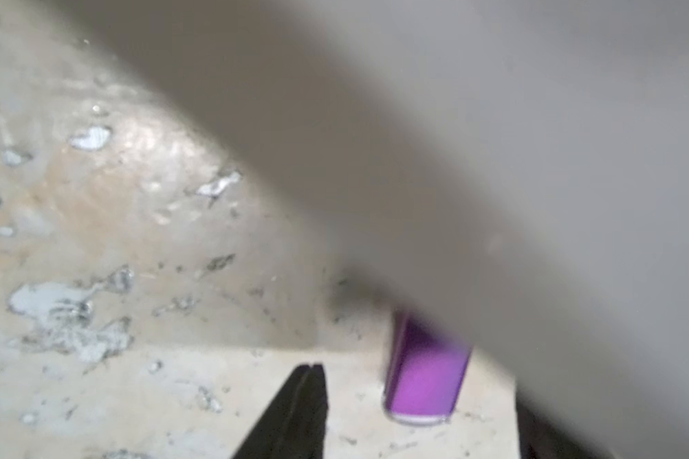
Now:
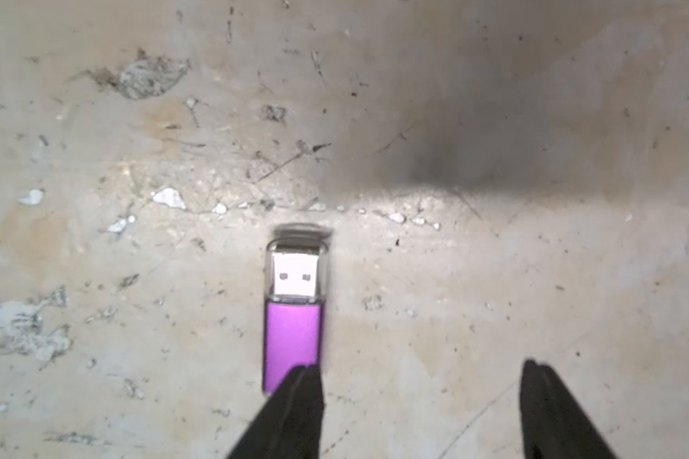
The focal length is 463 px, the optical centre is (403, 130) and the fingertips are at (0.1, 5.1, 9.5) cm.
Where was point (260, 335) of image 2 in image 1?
[386, 340]
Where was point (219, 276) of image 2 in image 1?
[342, 262]
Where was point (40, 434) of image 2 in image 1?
[79, 451]
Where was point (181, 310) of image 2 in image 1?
[285, 303]
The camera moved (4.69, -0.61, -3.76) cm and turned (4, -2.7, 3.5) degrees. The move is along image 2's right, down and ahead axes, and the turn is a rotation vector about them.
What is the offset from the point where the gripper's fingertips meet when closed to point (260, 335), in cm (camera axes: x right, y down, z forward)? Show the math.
Same point in image 1: (386, 340)
Lens distortion: small
Corrected for the turn = (386, 340) rotated by (-4, 2.7, -3.5) degrees = (422, 380)
Shift in x = 422 − 260 = 162 px
Pixels from centre = 422 − 403 = 19 px
Depth = (focal length × move right − pixels from centre × move ahead) / shift = (463 × 4.69 − 19 × (-3.76)) / 162 = (2171.47 − (-71.44)) / 162 = 2242.91 / 162 = 13.8 cm
Right of the camera ≈ -4.3 cm
Down from the camera ≈ 5.7 cm
From the fingertips = (right, down, depth) − fingertips = (-4.3, 5.7, 13.8) − (0.1, 5.1, 9.5) = (-4.4, 0.6, 4.3) cm
If I closed now, would that point be between the fingertips? no
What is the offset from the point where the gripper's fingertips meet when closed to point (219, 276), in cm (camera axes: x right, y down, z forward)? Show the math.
Same point in image 1: (342, 262)
Lens distortion: small
Corrected for the turn = (342, 262) rotated by (-4, 2.7, -3.5) degrees = (372, 300)
Shift in x = 372 − 219 = 153 px
Pixels from centre = 372 − 403 = -31 px
Depth = (focal length × move right − pixels from centre × move ahead) / shift = (463 × 4.69 − (-31) × (-3.76)) / 153 = (2171.47 − 116.56) / 153 = 2054.91 / 153 = 13.4 cm
Right of the camera ≈ -5.4 cm
Down from the camera ≈ 4.0 cm
From the fingertips = (right, down, depth) − fingertips = (-5.4, 4.0, 13.4) − (0.1, 5.1, 9.5) = (-5.5, -1.1, 3.9) cm
If I closed now, would that point be between the fingertips? no
